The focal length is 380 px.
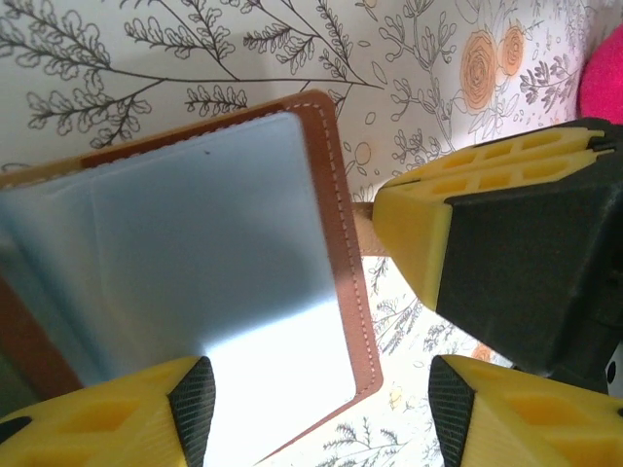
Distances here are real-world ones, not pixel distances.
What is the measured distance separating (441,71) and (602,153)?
0.324ft

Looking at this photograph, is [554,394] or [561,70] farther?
[561,70]

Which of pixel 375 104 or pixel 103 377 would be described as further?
pixel 375 104

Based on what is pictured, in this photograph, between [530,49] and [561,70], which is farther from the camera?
[561,70]

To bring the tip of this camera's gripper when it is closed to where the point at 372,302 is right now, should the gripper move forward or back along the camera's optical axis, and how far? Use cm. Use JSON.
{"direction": "forward", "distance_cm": 7.7}

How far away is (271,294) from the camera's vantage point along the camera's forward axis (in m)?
0.103

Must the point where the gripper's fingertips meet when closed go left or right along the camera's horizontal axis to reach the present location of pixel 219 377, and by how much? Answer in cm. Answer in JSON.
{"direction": "left", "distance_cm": 2.7}

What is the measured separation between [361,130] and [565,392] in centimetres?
10.6

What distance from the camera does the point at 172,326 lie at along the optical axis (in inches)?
3.65

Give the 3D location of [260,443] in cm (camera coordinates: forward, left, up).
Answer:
(11.5, 1.7, -6.4)

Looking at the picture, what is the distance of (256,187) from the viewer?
96 millimetres

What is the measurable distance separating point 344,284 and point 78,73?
8.5cm

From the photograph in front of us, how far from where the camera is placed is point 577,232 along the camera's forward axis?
82 mm

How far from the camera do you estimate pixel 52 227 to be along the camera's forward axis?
77 millimetres

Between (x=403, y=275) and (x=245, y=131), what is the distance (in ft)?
0.212

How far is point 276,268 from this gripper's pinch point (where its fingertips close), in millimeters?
29

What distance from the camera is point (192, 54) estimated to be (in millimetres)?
97

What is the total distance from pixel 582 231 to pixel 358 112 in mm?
86

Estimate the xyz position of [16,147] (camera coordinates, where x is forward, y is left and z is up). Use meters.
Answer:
(0.077, 0.061, 0.018)

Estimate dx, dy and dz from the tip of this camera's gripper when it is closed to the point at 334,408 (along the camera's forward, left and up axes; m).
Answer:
(0.034, -0.005, -0.024)

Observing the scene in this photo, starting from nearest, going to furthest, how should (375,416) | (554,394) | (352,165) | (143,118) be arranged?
(554,394), (143,118), (352,165), (375,416)

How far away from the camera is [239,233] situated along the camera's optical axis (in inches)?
3.76

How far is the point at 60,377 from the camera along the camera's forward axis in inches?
3.29

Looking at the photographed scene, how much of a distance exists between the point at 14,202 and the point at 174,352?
0.048 m

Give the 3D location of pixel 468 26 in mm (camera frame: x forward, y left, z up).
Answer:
(180, -74, 99)

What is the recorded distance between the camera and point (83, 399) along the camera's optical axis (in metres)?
0.069

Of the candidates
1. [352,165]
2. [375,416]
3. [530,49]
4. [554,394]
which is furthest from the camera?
[530,49]
